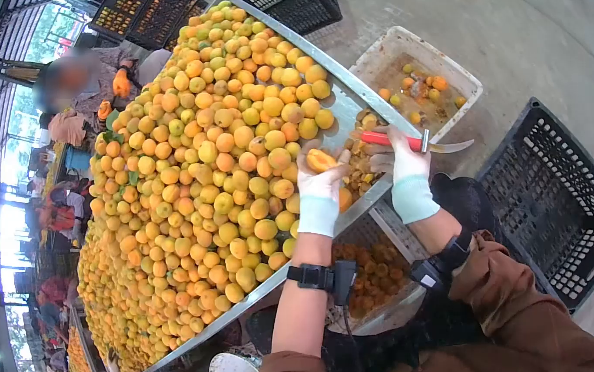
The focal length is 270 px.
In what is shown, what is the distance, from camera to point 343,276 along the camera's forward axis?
1.218 feet

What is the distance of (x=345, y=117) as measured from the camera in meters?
0.560

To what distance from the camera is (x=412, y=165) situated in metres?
0.348

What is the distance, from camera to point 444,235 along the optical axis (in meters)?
0.323

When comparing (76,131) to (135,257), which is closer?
(135,257)

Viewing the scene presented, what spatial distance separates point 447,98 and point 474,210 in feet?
1.995

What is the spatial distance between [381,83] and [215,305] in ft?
2.987

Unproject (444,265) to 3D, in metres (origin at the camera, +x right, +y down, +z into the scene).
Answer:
(0.204, 0.111, 0.317)

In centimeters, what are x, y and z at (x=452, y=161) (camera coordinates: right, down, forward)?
(49.8, -7.9, 75.0)

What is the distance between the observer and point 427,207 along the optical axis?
13.06 inches

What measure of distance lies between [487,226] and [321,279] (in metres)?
0.270

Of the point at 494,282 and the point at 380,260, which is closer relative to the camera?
the point at 494,282

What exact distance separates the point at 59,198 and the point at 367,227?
1.951 metres

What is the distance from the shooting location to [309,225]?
15.48 inches

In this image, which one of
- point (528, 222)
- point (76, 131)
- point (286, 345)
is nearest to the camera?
point (286, 345)

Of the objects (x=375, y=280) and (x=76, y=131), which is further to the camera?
(x=76, y=131)

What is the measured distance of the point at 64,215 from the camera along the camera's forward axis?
4.347 feet

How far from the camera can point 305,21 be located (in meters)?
1.045

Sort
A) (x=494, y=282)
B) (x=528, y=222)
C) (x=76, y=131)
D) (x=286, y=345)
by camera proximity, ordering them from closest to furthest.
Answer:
(x=494, y=282) < (x=286, y=345) < (x=528, y=222) < (x=76, y=131)

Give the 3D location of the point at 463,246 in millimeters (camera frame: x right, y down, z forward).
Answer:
(227, 83, 308)

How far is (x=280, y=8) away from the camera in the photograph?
3.174ft

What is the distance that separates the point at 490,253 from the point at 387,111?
12.17 inches

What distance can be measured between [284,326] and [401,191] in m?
0.257
